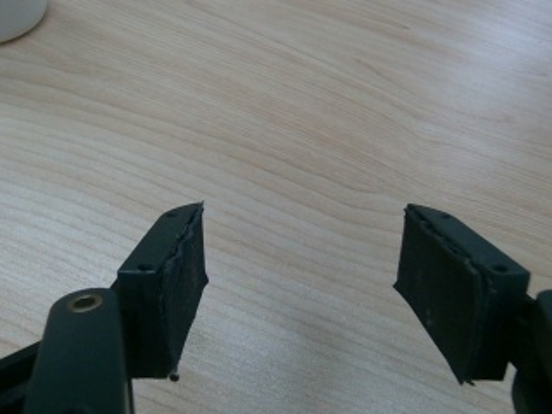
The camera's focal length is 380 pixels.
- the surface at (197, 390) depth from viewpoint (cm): 12.0
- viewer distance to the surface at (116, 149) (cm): 16.7
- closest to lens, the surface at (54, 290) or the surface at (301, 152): surface at (54, 290)
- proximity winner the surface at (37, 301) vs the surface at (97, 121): surface at (37, 301)
